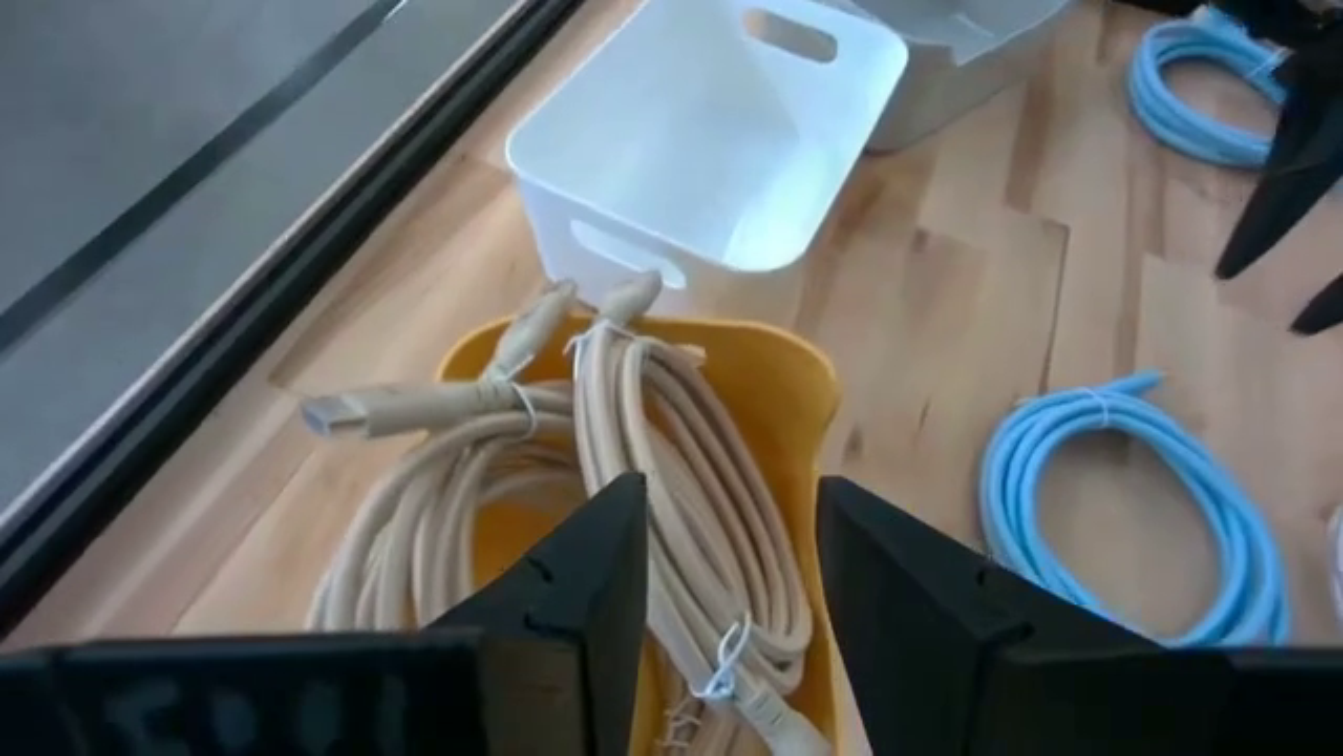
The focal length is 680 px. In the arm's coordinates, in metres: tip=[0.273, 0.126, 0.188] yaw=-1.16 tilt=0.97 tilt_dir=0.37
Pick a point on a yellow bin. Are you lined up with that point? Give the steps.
Yellow bin: pixel (766, 370)
Spot straight below the gripper: (704, 634)
Gap right in the picture ≈ 0.029 m
Gap up in the picture ≈ 0.113 m
Picture right, in the arm's axes = (cos(yaw), sin(yaw)) = (cos(-1.16), sin(-1.16)) = (0.399, -0.917)
Picture up, in the arm's axes = (-sin(yaw), cos(yaw)) = (0.917, 0.399)
Move = gap right × picture right + gap up × picture up = 0.029 × (0.399, -0.917) + 0.113 × (0.917, 0.399) = (0.115, 0.018) m
New position = tip + move = (0.273, 0.126) + (0.115, 0.018) = (0.388, 0.144) m
Length of the move = √(0.115² + 0.018²) = 0.116 m
Lined up (within 0.02 m)? 0.116 ≥ 0.02, so no
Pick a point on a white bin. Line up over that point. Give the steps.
White bin: pixel (683, 156)
Spot straight below the gripper: (704, 634)
Gap right in the picture ≈ 0.000 m
Gap up in the picture ≈ 0.302 m
Picture right, in the arm's axes = (cos(yaw), sin(yaw)) = (cos(-1.16), sin(-1.16)) = (0.399, -0.917)
Picture up, in the arm's axes = (-sin(yaw), cos(yaw)) = (0.917, 0.399)
Move = gap right × picture right + gap up × picture up = 0.000 × (0.399, -0.917) + 0.302 × (0.917, 0.399) = (0.277, 0.120) m
New position = tip + move = (0.273, 0.126) + (0.277, 0.120) = (0.550, 0.246) m
Length of the move = √(0.277² + 0.120²) = 0.302 m
Lined up before moving (within 0.02 m)? 0.302 ≥ 0.02, so no
